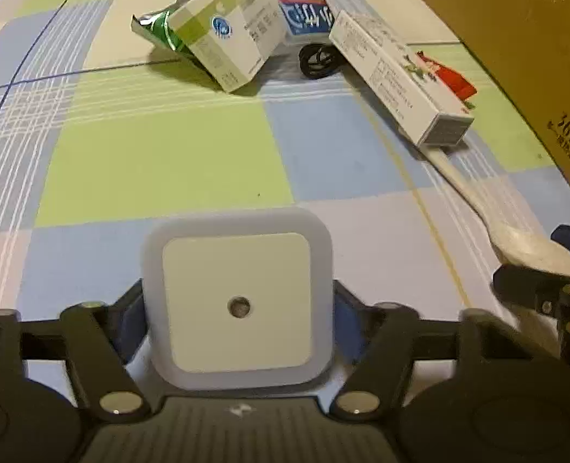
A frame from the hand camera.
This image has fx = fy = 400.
please estimate depth for pixel (202, 404)

0.063 m

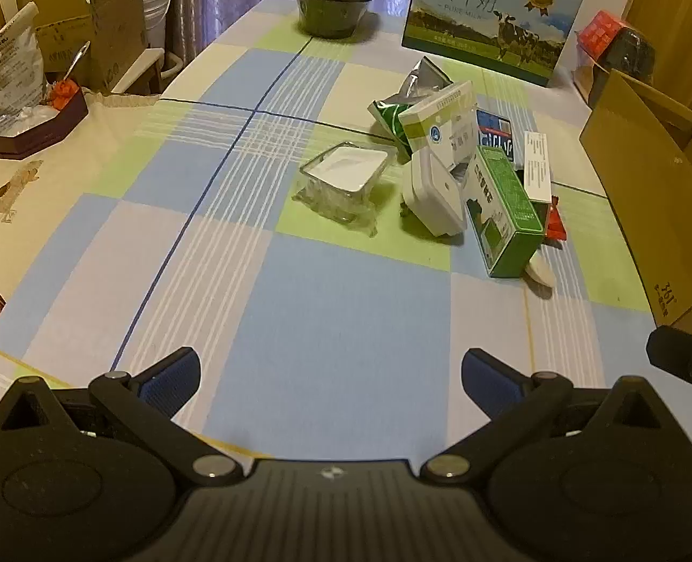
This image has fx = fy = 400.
please estimate depth for pixel (378, 269)

0.312 m

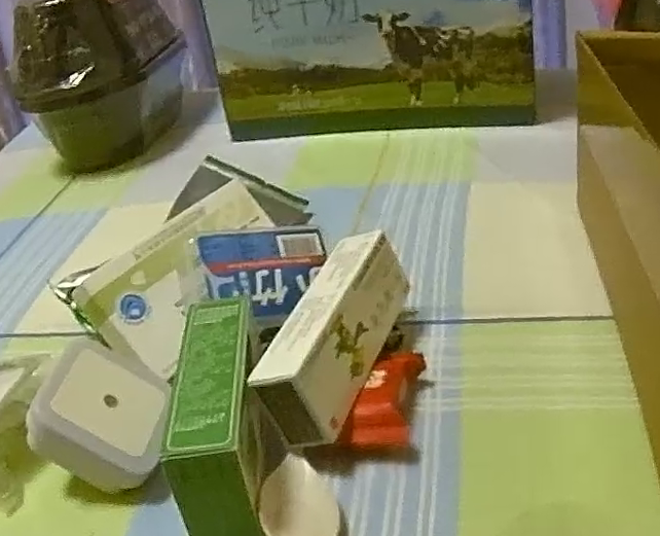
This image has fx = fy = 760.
please estimate depth for pixel (218, 369)

0.324 m

